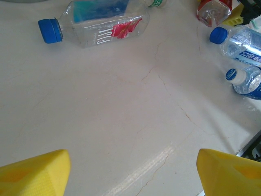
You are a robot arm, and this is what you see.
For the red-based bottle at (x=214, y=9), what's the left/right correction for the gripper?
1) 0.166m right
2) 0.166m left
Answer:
1
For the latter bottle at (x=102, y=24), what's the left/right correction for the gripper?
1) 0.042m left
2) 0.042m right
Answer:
1
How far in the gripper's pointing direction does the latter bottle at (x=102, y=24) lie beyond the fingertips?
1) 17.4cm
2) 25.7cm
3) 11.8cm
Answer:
1
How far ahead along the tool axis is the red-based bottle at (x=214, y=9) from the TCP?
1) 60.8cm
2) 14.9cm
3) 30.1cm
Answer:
3
